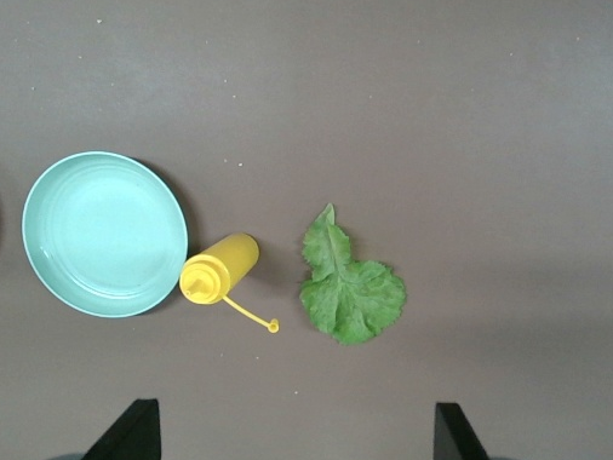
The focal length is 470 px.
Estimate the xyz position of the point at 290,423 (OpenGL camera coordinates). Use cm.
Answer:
(-2.1, -25.2, -60.5)

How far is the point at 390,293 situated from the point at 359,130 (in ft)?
0.641

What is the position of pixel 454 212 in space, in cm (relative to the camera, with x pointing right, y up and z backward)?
(17.3, 2.0, -53.9)

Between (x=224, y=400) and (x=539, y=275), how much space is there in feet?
1.391

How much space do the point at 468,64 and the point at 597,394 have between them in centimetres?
43.2

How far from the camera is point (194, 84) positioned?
54.5 centimetres

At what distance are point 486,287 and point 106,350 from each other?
487mm

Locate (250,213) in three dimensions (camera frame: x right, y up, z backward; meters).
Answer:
(-0.066, 0.019, -0.564)

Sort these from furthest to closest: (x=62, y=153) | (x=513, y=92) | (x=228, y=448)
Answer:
(x=228, y=448) > (x=62, y=153) > (x=513, y=92)

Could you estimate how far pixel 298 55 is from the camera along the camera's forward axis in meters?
0.528

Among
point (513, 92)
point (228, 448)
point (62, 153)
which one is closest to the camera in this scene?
point (513, 92)

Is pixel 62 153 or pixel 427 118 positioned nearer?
pixel 427 118

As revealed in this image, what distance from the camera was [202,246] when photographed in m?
0.576

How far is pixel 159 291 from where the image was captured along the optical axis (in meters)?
0.571

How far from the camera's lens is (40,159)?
1.901 feet

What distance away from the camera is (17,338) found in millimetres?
624

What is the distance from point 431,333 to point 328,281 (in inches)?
5.66

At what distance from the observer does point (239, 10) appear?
1.726ft

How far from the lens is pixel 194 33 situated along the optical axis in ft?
1.757

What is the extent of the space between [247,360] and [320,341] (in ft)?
0.317

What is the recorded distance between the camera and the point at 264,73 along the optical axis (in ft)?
1.755

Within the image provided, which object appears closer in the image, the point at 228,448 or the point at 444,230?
the point at 444,230
